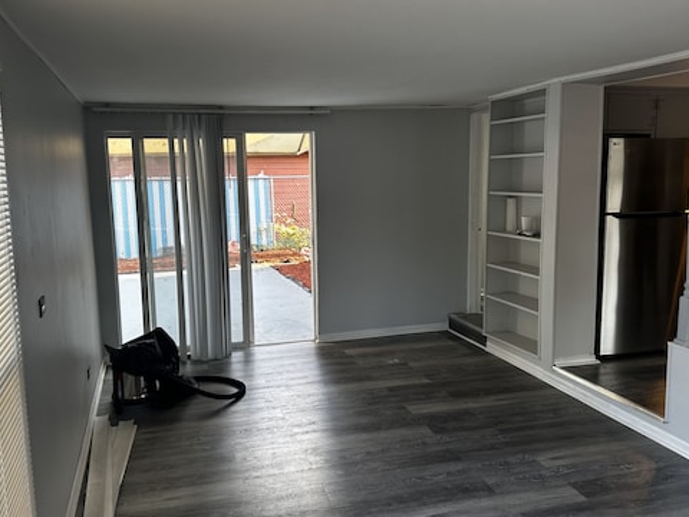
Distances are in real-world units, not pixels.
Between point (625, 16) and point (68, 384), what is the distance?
3268 millimetres

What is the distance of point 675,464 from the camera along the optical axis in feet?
11.1

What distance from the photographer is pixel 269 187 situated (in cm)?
646

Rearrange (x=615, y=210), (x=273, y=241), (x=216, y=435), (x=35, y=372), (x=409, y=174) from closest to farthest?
(x=35, y=372) → (x=216, y=435) → (x=615, y=210) → (x=409, y=174) → (x=273, y=241)

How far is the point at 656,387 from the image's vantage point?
174 inches

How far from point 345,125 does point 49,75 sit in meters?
3.02

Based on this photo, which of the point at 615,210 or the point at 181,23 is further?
the point at 615,210

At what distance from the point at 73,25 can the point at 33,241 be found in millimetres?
951

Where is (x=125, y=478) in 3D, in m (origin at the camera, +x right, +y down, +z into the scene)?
(-1.25, 1.26, 3.28)

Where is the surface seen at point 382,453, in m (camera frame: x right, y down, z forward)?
(0.23, 1.19, 3.54)

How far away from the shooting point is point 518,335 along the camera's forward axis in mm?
5507

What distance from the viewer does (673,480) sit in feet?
10.5

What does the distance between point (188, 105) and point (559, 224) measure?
10.9 feet

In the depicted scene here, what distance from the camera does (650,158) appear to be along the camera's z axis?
4875 millimetres

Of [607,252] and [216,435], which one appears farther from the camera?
[607,252]

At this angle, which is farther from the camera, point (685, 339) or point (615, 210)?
point (615, 210)

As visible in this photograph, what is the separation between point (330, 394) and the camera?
4503 mm

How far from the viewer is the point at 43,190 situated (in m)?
2.85

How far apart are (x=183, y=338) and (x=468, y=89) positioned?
3.40 metres

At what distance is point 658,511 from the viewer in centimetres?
291

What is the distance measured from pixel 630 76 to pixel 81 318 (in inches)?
163

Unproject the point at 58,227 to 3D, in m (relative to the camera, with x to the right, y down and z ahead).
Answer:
(-1.61, -0.17, 3.22)

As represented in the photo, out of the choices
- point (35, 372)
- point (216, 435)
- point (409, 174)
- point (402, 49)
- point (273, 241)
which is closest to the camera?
point (35, 372)
